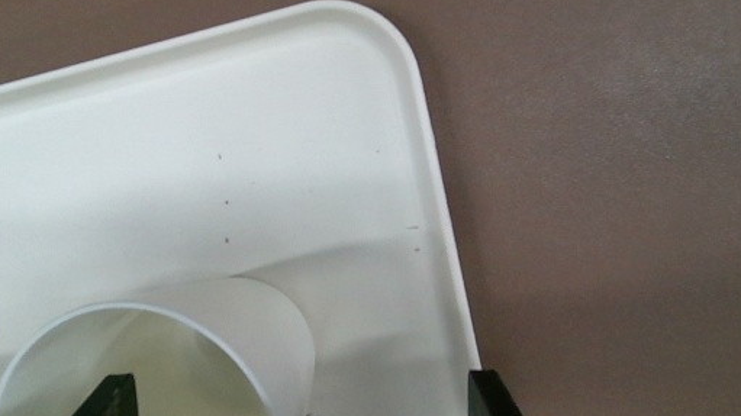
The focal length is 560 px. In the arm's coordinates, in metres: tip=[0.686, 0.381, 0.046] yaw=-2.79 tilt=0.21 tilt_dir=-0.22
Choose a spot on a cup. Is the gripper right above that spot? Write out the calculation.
Cup: at (215, 413)
Going straight down, the gripper lands at: (303, 381)
Gap right in the picture ≈ -0.042 m
Gap up in the picture ≈ -0.026 m
Picture right, in the arm's axes = (cos(yaw), sin(yaw)) = (cos(-2.79), sin(-2.79)) = (-0.939, -0.344)
Picture up, in the arm's axes = (-sin(yaw), cos(yaw)) = (0.344, -0.939)
Move = gap right × picture right + gap up × picture up = -0.042 × (-0.939, -0.344) + (-0.026) × (0.344, -0.939) = (0.030, 0.039) m
Goal = tip + move = (0.686, 0.381) + (0.030, 0.039) = (0.716, 0.420) m
Distance to move = √(0.030² + 0.039²) = 0.049 m
Lined up (within 0.02 m)? 0.049 ≥ 0.02, so no
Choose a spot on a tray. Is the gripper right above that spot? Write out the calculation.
Tray: at (257, 147)
Going straight down, the gripper lands at: (303, 381)
Gap right in the picture ≈ -0.027 m
Gap up in the picture ≈ 0.072 m
Picture right, in the arm's axes = (cos(yaw), sin(yaw)) = (cos(-2.79), sin(-2.79)) = (-0.939, -0.344)
Picture up, in the arm's axes = (-sin(yaw), cos(yaw)) = (0.344, -0.939)
Move = gap right × picture right + gap up × picture up = -0.027 × (-0.939, -0.344) + 0.072 × (0.344, -0.939) = (0.050, -0.058) m
Goal = tip + move = (0.686, 0.381) + (0.050, -0.058) = (0.736, 0.323) m
Distance to move = √(0.050² + (-0.058)²) = 0.077 m
Lined up (within 0.02 m)? 0.077 ≥ 0.02, so no
